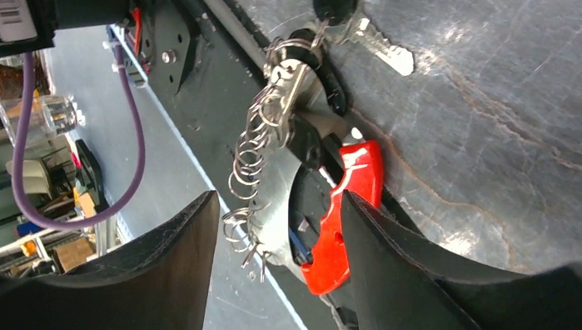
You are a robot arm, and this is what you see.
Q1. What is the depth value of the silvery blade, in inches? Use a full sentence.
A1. The silvery blade has a depth from the camera of 6 inches.

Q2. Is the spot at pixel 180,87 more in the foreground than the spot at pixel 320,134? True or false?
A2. false

